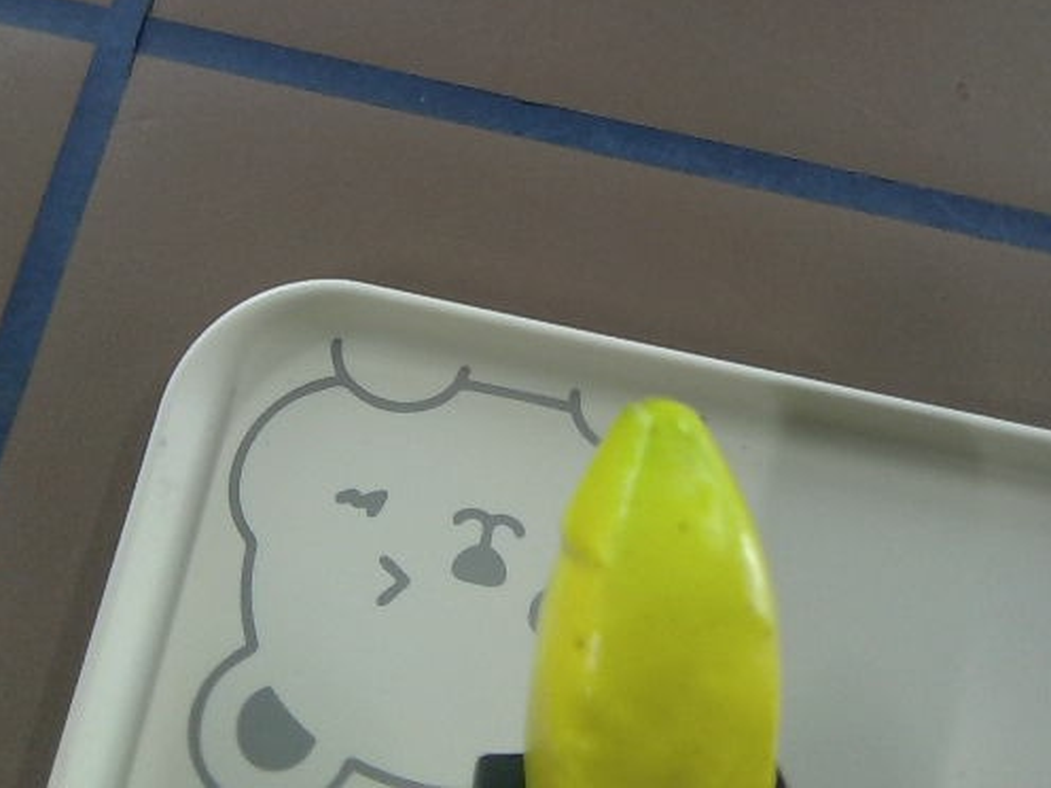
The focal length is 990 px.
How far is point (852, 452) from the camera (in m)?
0.225
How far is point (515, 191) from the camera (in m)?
0.236
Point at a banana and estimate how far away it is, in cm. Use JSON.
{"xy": [655, 681], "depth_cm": 12.5}
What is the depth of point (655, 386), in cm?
22.4
